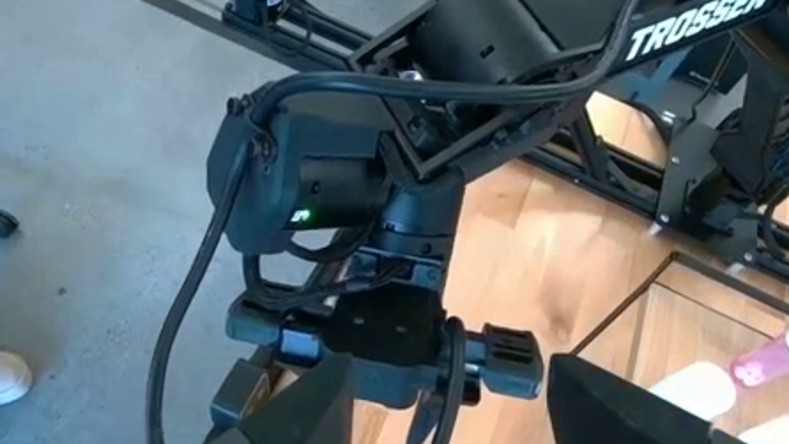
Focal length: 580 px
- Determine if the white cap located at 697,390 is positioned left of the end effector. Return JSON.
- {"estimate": false}
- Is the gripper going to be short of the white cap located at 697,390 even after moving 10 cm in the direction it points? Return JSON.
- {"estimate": true}
